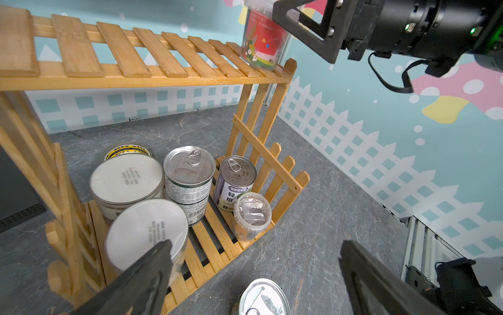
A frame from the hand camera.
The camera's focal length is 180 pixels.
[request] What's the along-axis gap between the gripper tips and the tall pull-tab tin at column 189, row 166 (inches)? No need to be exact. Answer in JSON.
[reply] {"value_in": 7}
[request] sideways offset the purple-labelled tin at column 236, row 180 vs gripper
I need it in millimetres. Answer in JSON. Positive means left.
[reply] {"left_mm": 31}
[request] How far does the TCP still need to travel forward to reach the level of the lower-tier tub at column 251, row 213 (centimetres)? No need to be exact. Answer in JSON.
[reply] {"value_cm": 17}
